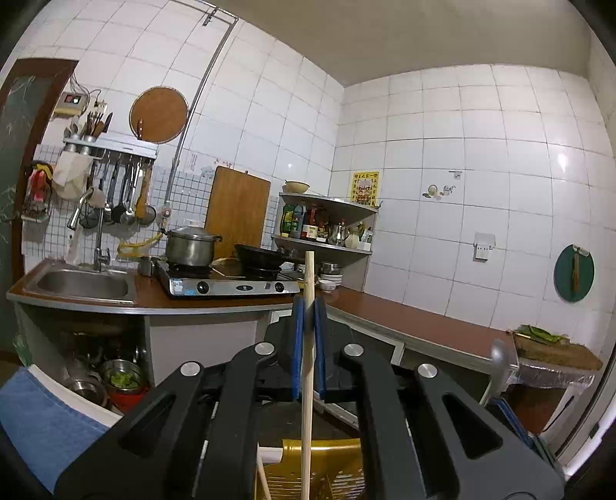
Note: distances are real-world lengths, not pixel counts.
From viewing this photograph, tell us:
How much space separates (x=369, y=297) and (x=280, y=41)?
7.288ft

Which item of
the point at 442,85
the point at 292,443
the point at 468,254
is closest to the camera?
the point at 292,443

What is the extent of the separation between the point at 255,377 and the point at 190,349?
103.6 cm

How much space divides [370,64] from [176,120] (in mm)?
1701

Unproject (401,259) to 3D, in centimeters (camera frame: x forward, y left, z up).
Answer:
(158.8, -66.0, -10.2)

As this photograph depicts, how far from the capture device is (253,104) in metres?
1.458

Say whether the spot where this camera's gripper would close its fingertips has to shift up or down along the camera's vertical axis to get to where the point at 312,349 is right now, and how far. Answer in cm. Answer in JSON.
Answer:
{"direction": "down", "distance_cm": 1.9}

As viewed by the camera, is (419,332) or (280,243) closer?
(419,332)

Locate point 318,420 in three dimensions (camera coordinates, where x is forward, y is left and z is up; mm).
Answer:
(1155, -66, -1058)

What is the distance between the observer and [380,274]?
169.0cm

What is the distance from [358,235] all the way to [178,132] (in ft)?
4.573

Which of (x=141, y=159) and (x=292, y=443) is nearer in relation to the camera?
(x=292, y=443)

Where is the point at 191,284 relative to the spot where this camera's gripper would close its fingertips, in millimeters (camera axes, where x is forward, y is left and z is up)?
(744, 468, -125)

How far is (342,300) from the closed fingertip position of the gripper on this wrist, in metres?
1.355

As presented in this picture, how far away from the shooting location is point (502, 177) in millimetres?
1099

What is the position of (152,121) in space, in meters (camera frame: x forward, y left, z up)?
(0.998, 0.878, 0.699)

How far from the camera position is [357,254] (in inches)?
71.79

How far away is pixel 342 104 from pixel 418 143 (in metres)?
1.006

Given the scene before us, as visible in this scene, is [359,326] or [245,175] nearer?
[359,326]

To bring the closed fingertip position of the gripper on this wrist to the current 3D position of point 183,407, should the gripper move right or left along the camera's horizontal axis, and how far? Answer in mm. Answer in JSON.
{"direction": "left", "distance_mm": 35}

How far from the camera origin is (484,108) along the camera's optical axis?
3.775 feet

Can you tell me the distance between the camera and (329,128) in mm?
2036

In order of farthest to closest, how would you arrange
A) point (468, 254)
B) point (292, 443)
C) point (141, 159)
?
point (468, 254) → point (141, 159) → point (292, 443)

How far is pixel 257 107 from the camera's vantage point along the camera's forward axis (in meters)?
1.486

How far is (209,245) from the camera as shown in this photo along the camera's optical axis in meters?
1.034

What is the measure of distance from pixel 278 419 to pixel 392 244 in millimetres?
1400

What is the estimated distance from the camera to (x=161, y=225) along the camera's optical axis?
44.68 inches
